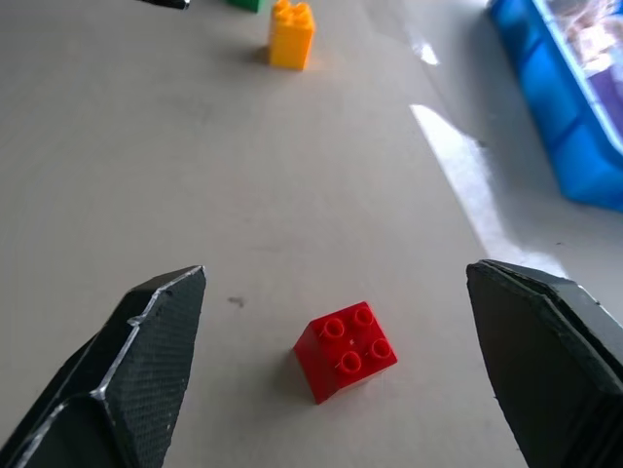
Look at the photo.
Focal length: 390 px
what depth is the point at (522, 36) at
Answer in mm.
About 379 millimeters
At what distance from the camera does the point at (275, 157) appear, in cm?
About 25.3 centimeters
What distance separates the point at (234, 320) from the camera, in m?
About 0.190 meters
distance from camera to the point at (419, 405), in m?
About 0.185 meters
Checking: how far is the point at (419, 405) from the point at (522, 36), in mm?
About 380 millimeters
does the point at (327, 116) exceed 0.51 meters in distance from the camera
No
